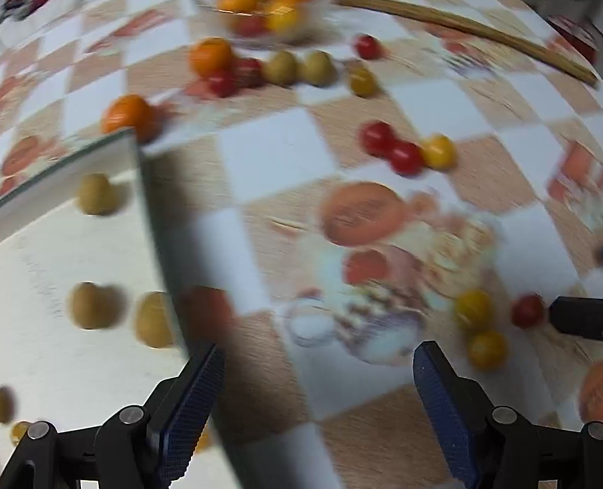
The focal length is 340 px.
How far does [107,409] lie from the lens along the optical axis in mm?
150

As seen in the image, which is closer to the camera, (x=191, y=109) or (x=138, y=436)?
(x=138, y=436)

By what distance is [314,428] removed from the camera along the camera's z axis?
15.3cm

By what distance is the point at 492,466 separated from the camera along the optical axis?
55mm

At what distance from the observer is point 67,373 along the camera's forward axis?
156mm

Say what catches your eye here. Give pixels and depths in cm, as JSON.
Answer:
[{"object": "white tray", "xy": [36, 277], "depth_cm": 18.0}]

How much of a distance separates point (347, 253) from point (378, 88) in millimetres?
139

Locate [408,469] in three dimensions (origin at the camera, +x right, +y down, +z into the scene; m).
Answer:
(0.053, 0.114, 0.142)

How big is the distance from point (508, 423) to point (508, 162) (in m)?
0.208

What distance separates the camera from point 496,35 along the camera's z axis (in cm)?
27.1

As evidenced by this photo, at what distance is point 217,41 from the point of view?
225mm

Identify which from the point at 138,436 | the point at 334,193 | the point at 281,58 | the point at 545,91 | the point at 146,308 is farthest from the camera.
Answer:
the point at 545,91

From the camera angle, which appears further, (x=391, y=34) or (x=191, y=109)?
(x=391, y=34)

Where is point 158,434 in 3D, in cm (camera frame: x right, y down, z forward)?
(-3.4, 4.4, 6.6)

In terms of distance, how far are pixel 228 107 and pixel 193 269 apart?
12.3cm

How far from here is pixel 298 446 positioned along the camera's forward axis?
0.149 m

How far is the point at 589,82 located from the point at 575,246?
245 mm

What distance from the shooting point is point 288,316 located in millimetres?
175
